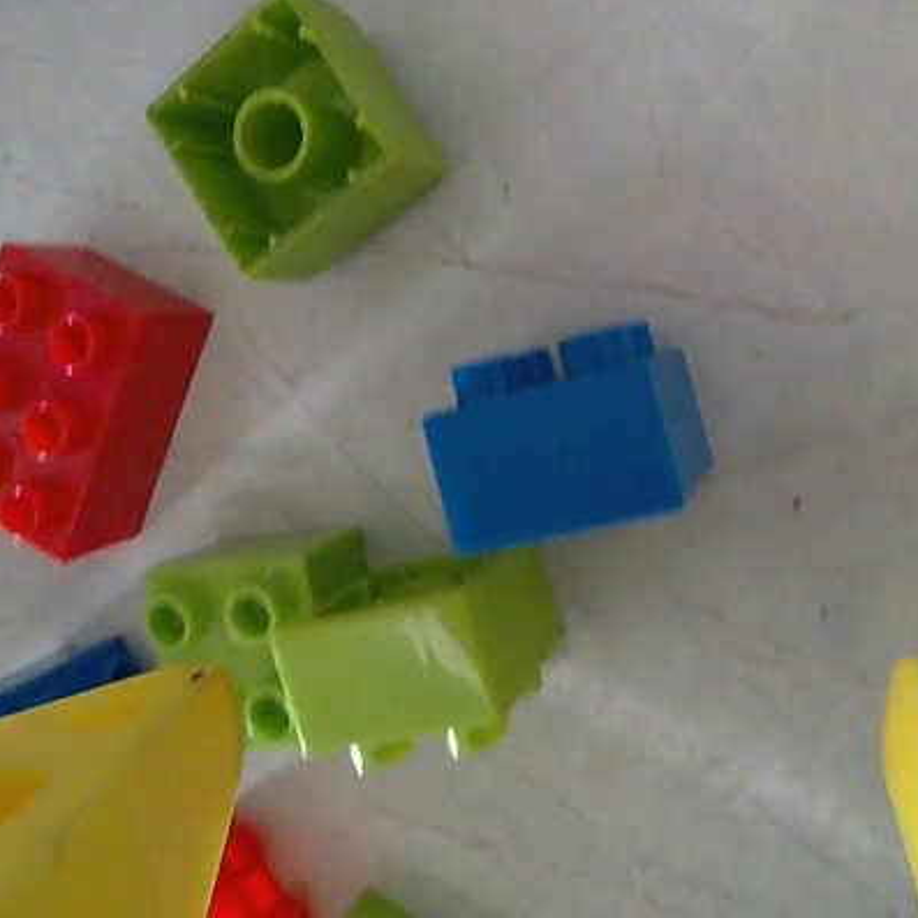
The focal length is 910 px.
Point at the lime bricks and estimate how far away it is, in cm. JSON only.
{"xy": [415, 646], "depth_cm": 12.3}
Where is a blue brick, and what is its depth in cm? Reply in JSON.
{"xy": [565, 435], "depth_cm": 11.5}
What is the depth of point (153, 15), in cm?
16.4
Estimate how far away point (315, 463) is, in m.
0.161
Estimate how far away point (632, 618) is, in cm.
14.7
